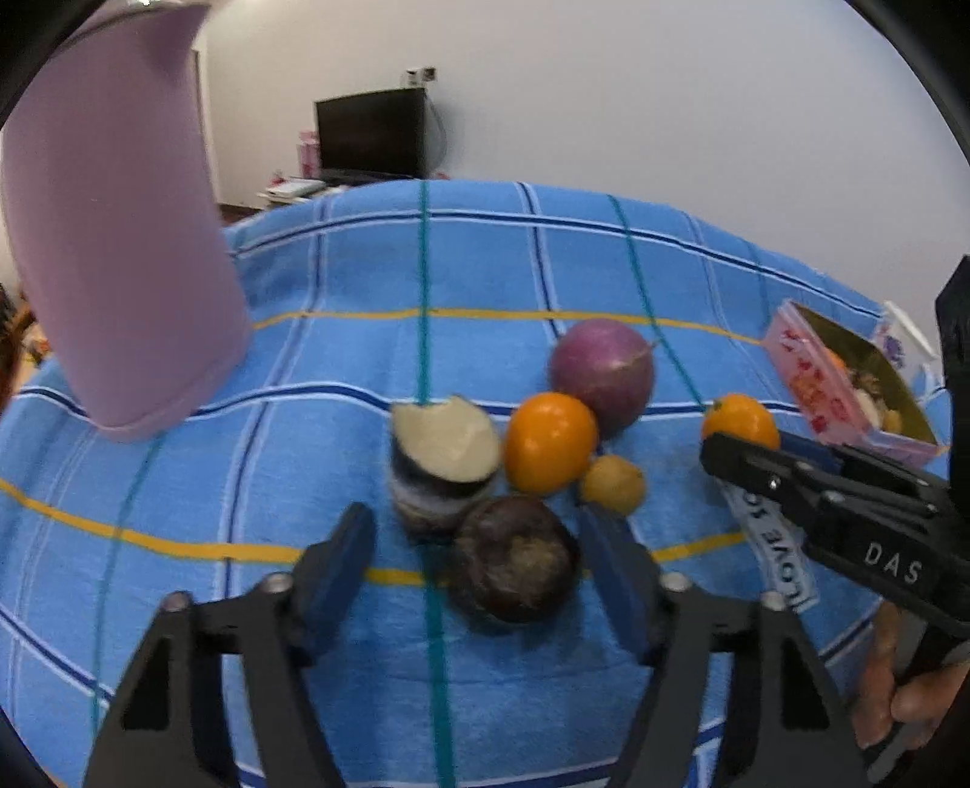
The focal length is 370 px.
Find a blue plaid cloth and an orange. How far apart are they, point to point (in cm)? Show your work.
Blue plaid cloth: at (254, 480), depth ≈ 12.3 cm
Orange: at (550, 436), depth ≈ 13.0 cm
Difference across the image ≈ 11.3 cm
Depth difference = 13.0 − 12.3 = 0.7 cm
Distance = √(difference across the image² + depth difference²) = √(11.3² + 0.7²) = 11.3 cm
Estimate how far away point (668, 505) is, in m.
0.143
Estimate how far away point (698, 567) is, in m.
0.122
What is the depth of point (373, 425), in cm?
15.5
